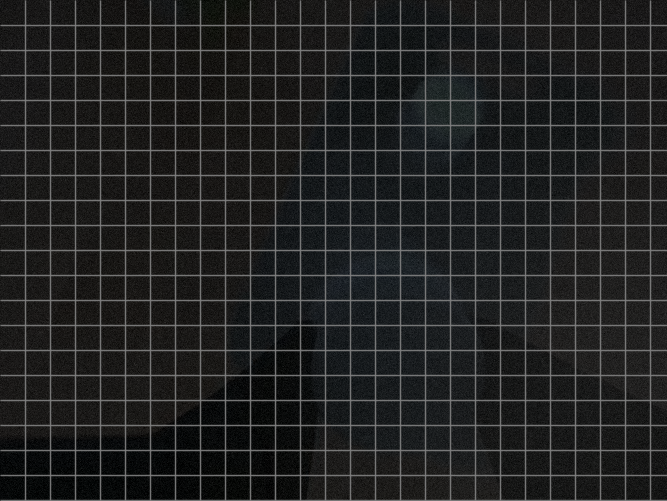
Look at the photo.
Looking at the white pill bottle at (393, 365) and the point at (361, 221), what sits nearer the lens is the white pill bottle at (393, 365).
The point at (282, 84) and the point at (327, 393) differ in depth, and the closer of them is the point at (327, 393).
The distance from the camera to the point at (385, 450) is 9.5 cm.
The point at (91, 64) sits 27.6 cm from the camera.
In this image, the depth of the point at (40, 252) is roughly 25.6 cm.
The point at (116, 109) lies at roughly 27.3 cm from the camera.
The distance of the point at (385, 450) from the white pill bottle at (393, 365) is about 1.9 cm.
